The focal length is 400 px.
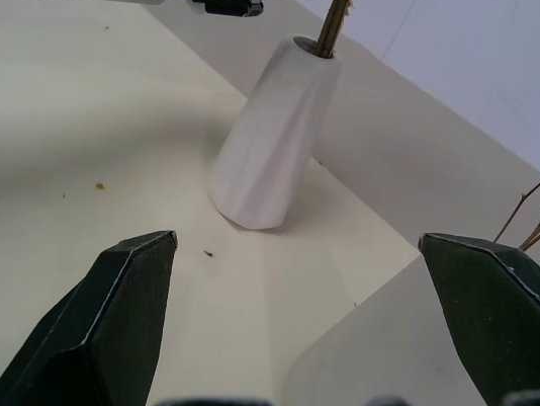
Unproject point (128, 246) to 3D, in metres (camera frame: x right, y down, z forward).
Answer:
(-0.029, 0.009, 0.081)

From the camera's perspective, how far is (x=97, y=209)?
289mm

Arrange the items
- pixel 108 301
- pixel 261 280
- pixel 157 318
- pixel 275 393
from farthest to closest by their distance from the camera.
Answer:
pixel 261 280, pixel 275 393, pixel 157 318, pixel 108 301

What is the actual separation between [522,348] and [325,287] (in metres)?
0.26

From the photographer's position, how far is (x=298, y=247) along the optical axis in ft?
1.12

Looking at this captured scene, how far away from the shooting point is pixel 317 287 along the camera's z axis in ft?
1.04

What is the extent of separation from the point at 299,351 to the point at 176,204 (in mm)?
149

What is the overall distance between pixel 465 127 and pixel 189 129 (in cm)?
47.6

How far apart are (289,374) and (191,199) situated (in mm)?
159

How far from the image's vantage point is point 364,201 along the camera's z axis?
43.2 cm

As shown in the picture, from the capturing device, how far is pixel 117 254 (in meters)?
0.07

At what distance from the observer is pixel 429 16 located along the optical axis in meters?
0.64

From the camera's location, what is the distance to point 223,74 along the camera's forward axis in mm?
516

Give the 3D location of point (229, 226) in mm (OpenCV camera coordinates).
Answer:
(-34, 19, 328)

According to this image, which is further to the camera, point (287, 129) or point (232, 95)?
point (232, 95)

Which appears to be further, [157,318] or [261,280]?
[261,280]

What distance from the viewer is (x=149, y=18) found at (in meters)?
0.56

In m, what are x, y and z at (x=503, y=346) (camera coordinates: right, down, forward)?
(0.042, 0.026, 0.072)

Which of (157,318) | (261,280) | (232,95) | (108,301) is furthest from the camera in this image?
(232,95)

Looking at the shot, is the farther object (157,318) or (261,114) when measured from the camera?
(261,114)

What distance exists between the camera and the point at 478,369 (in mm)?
80
